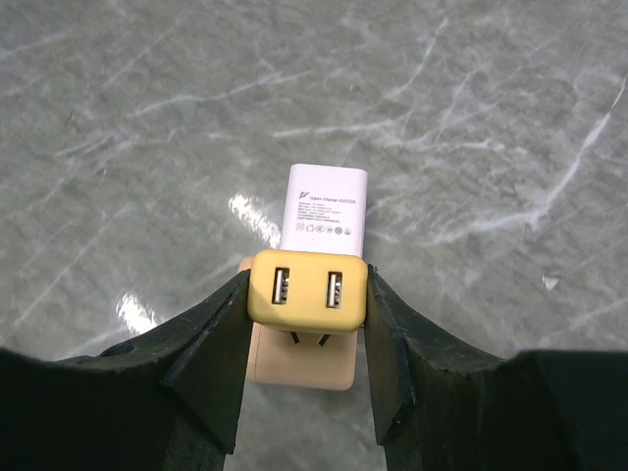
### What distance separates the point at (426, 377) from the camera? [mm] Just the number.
58

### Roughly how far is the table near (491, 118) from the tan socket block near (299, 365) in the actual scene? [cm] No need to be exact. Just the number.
21

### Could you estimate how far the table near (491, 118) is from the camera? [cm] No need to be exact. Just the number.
26

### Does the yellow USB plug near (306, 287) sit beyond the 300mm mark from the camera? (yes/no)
No

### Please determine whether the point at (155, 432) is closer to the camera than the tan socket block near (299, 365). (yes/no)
Yes

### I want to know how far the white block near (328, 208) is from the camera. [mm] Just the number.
214

